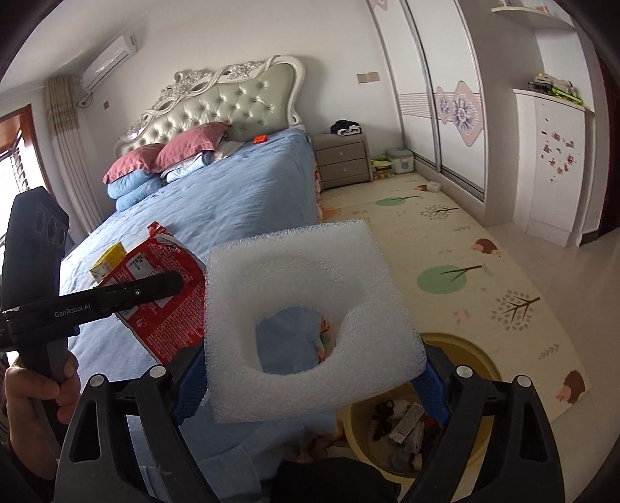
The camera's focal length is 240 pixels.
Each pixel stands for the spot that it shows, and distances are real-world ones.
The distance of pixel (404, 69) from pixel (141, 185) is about 2.3 m.
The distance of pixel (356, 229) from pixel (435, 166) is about 1.7 m.
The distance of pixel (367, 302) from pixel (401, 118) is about 2.2 m.
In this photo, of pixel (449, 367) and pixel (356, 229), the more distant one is pixel (356, 229).
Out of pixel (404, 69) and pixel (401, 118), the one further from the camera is pixel (401, 118).
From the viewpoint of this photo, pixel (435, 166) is 1.4 m away.
